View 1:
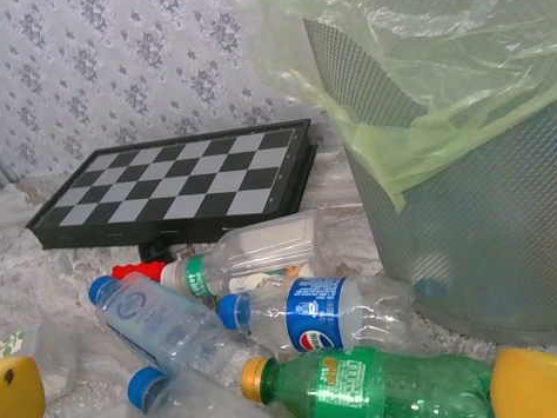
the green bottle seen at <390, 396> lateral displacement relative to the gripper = right by 73 mm
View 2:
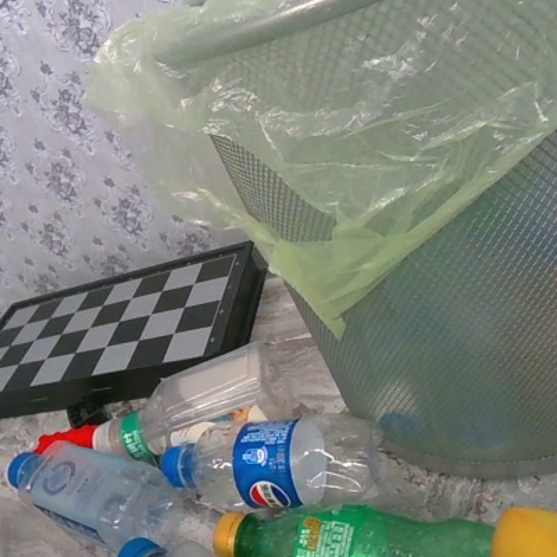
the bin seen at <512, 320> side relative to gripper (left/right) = right
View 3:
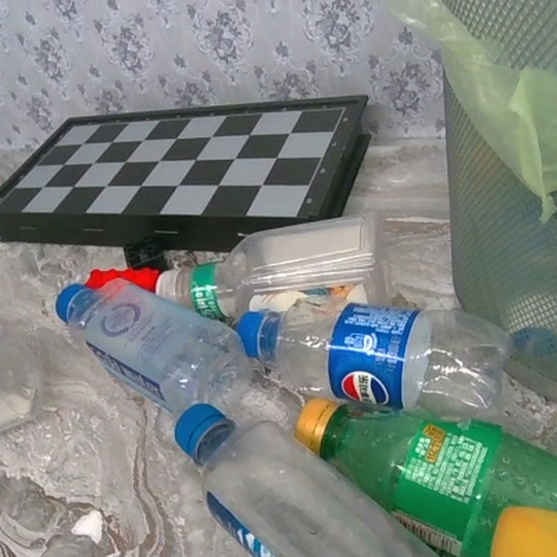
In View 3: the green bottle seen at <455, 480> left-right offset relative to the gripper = right by 97 mm
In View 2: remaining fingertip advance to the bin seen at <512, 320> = 148 mm
